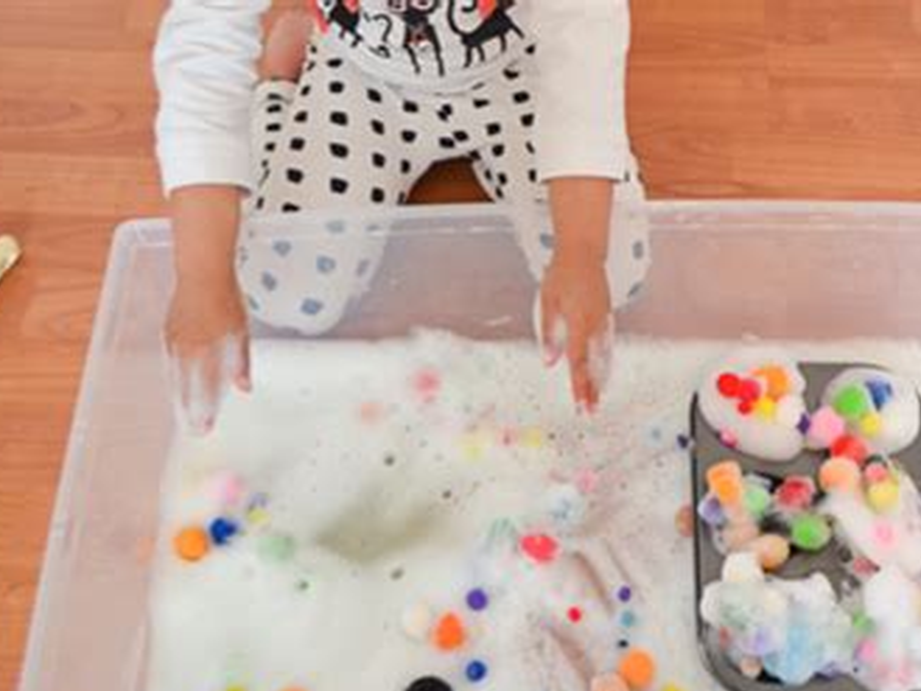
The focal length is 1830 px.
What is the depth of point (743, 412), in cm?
136.2
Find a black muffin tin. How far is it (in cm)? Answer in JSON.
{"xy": [802, 560], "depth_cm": 132.6}
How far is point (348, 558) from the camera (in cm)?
134.6
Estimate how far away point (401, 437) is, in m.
1.40
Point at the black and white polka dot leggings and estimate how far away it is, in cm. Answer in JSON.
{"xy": [382, 169], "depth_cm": 140.9}
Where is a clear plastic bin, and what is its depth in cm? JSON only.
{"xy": [695, 292], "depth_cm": 141.6}
